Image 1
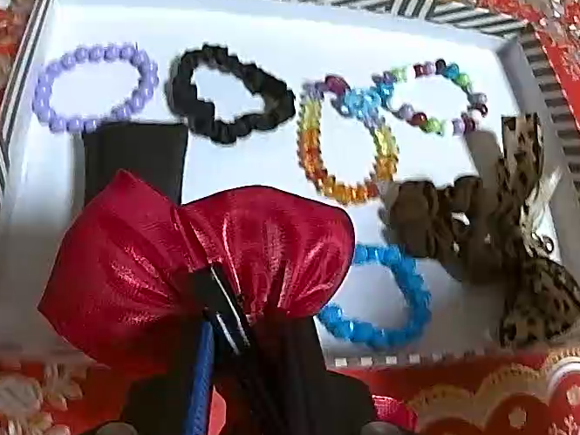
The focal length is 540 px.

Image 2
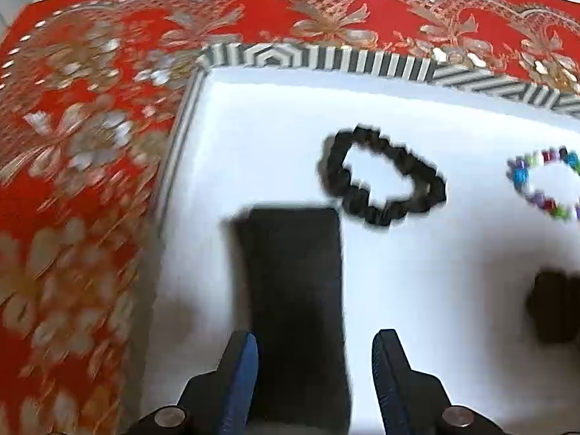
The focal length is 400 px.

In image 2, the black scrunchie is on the right.
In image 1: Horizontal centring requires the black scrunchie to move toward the right.
